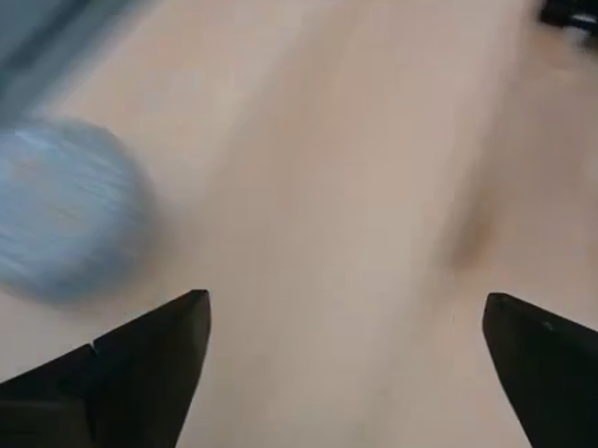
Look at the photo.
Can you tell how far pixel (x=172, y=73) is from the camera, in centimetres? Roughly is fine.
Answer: 22 centimetres
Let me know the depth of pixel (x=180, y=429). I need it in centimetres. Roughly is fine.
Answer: 9 centimetres
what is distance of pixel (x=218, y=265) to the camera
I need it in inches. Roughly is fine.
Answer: 7 inches
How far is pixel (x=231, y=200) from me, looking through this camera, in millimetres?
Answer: 186 millimetres
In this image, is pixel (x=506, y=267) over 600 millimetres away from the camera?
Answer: Nope
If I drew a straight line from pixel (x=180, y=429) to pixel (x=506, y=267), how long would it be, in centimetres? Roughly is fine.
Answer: 30 centimetres
